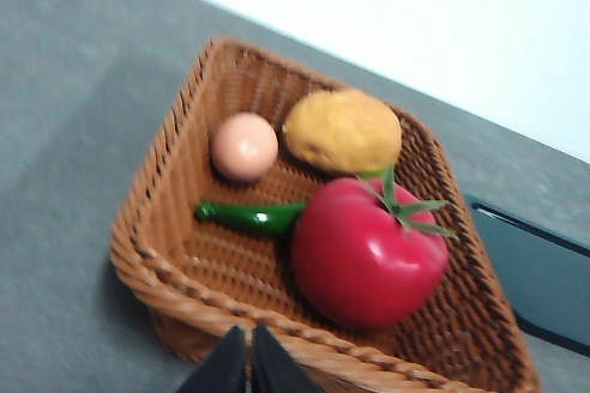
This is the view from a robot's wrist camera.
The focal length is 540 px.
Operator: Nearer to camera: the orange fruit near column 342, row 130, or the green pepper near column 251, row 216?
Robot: The closer one is the green pepper.
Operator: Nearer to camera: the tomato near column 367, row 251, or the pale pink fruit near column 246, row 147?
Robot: The closer one is the tomato.
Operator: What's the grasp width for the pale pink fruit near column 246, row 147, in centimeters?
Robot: Somewhere near 4.5 cm.
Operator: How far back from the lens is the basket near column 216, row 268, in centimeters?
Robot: 29.5 cm.
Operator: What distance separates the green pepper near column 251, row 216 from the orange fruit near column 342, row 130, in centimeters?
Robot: 10.8 cm
